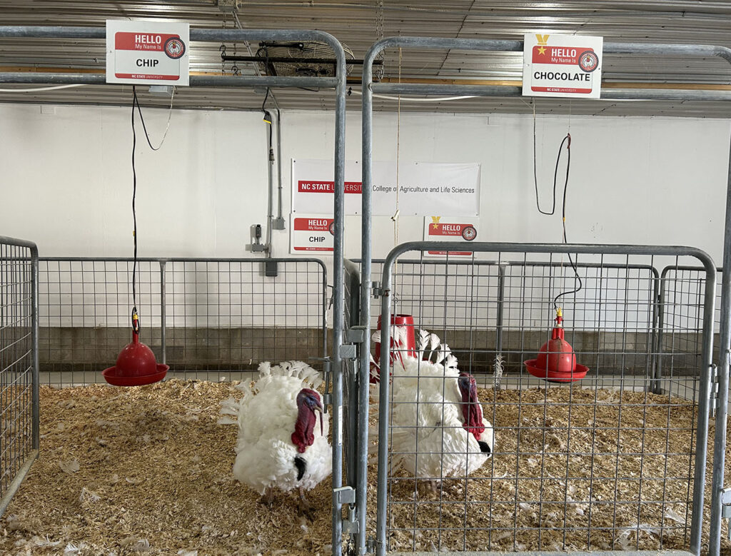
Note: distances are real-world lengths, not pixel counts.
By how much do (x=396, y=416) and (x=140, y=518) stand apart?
151 cm

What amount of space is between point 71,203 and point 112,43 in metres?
4.83

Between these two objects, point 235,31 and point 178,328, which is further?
point 178,328

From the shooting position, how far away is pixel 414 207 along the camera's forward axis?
6.31m

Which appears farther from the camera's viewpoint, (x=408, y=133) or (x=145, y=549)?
(x=408, y=133)

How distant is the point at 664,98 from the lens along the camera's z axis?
2268mm

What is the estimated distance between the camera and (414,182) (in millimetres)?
6324

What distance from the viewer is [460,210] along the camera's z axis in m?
6.38

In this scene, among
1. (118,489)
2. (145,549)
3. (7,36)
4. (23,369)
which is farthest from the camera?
(23,369)

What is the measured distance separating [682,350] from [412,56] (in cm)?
454

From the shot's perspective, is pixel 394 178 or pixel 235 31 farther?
pixel 394 178

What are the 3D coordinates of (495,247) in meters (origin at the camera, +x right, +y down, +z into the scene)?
(0.57, -0.13, 2.21)

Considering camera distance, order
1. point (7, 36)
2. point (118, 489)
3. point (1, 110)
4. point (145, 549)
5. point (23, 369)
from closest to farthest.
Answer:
point (7, 36)
point (145, 549)
point (118, 489)
point (23, 369)
point (1, 110)

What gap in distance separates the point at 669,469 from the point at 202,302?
5016 mm

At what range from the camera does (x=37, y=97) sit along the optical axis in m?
5.72

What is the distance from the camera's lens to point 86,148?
611cm

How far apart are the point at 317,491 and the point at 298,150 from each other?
4361 mm

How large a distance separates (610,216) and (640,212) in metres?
0.39

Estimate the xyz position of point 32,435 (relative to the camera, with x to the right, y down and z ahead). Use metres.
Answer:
(-2.28, 1.08, 3.47)

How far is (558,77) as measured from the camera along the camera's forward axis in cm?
214

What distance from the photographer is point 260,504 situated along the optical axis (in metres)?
2.88

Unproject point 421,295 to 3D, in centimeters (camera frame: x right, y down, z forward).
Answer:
(27, 8, 244)

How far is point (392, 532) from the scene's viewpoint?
2586 millimetres
